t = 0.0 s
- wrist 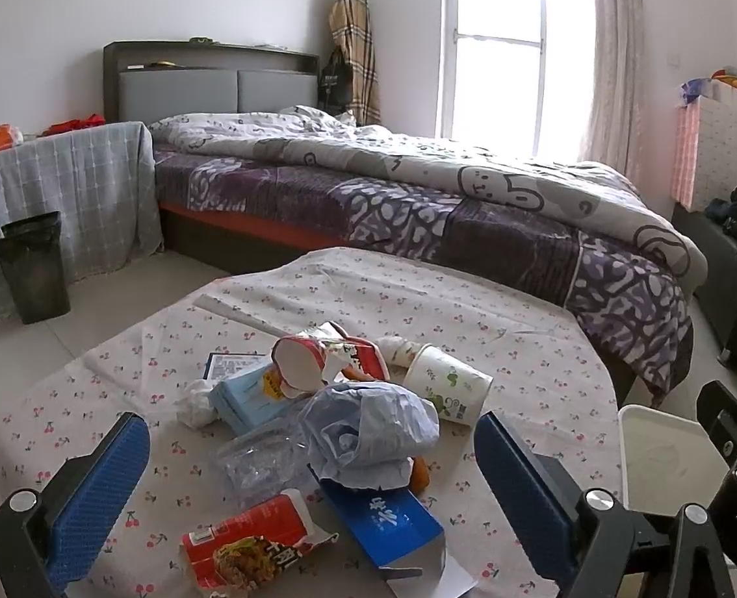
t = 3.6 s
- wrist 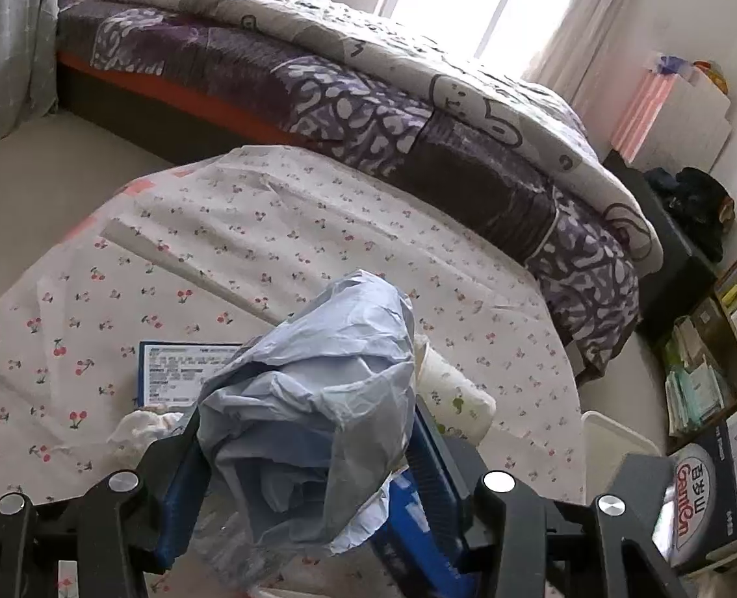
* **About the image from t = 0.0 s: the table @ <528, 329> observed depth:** 55.4 cm.
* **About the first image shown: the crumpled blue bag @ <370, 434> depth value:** 24.3 cm.
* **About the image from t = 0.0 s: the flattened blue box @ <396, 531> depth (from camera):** 23.5 cm.
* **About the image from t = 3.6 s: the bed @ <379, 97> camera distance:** 67.1 cm.
